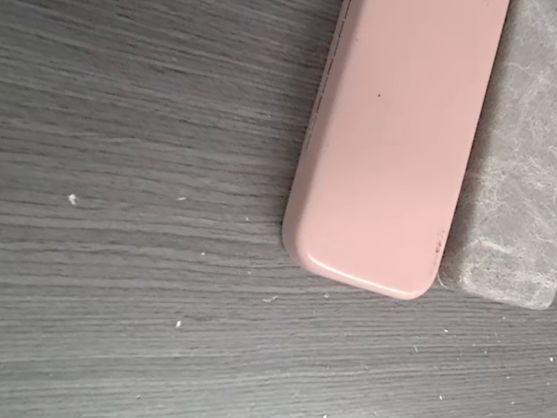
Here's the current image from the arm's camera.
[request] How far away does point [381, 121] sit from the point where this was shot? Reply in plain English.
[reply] Point [381, 121] is at a depth of 201 mm.
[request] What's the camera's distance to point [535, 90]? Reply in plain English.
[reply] From the lens, point [535, 90] is about 226 mm away.
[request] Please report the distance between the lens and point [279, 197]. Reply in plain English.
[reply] The camera is separated from point [279, 197] by 224 mm.
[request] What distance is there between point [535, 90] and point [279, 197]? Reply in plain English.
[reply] The distance separating point [535, 90] and point [279, 197] is roughly 128 mm.
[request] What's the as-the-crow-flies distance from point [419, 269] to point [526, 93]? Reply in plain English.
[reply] The segment joining point [419, 269] and point [526, 93] has a length of 92 mm.
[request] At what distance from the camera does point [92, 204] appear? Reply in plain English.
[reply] In this image, the depth of point [92, 204] is roughly 201 mm.
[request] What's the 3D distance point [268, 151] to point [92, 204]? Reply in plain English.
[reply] The estimated distance from point [92, 204] to point [268, 151] is 69 mm.
